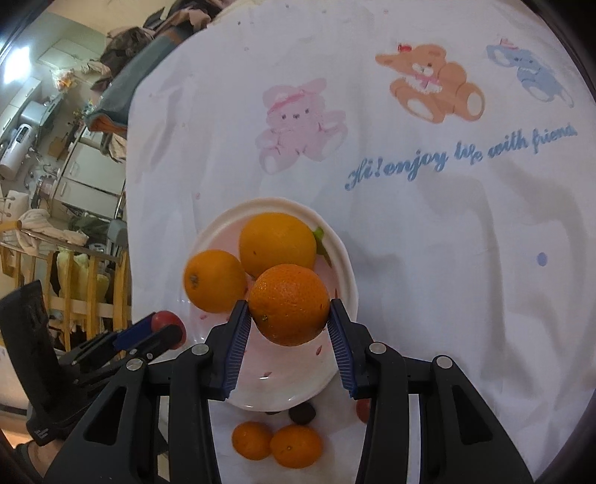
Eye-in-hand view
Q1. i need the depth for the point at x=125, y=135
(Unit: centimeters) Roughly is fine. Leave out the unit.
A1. 38

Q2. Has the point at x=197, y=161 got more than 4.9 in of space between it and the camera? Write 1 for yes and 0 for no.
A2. 1

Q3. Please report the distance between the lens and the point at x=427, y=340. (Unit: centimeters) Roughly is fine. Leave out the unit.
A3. 13

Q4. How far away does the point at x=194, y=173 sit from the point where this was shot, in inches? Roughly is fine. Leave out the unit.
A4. 12

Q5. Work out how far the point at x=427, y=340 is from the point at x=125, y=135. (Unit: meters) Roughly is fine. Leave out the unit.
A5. 0.62

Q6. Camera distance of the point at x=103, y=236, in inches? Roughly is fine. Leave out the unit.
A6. 67

